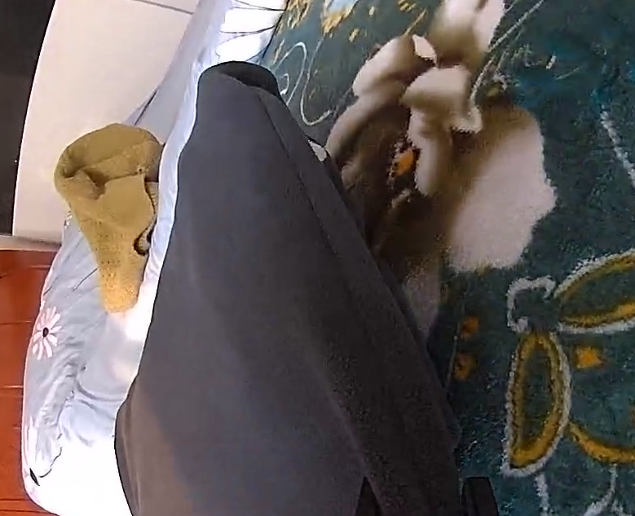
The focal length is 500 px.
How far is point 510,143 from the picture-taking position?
140 millimetres

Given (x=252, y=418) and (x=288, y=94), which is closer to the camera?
(x=252, y=418)

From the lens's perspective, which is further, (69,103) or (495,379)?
(69,103)

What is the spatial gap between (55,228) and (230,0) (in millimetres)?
1810

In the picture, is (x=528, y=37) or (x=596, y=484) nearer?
(x=596, y=484)

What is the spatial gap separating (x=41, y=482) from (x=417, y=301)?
107.6 cm

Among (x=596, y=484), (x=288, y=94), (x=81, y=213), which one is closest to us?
(x=596, y=484)

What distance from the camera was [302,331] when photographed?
12.2 cm

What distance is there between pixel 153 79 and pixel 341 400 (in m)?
1.83

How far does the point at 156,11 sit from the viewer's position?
1547 mm

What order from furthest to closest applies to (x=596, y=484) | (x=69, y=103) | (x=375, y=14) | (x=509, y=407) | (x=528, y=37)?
(x=69, y=103) > (x=375, y=14) > (x=528, y=37) > (x=509, y=407) > (x=596, y=484)

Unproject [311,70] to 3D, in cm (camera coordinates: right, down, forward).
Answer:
(-0.9, -13.4, 34.2)

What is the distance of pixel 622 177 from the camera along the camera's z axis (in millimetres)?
102

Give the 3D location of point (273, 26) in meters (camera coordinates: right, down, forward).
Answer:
(-0.054, -0.237, 0.473)

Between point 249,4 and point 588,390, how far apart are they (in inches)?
18.67

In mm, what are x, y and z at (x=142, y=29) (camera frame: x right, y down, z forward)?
(-642, -821, 1571)

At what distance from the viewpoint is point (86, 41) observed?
154.0 cm

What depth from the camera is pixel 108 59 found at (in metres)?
1.60

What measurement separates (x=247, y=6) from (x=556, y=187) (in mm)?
431

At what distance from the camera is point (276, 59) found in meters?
0.44

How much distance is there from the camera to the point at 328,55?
12.25 inches

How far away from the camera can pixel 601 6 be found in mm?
115

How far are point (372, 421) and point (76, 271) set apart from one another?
4.102 feet
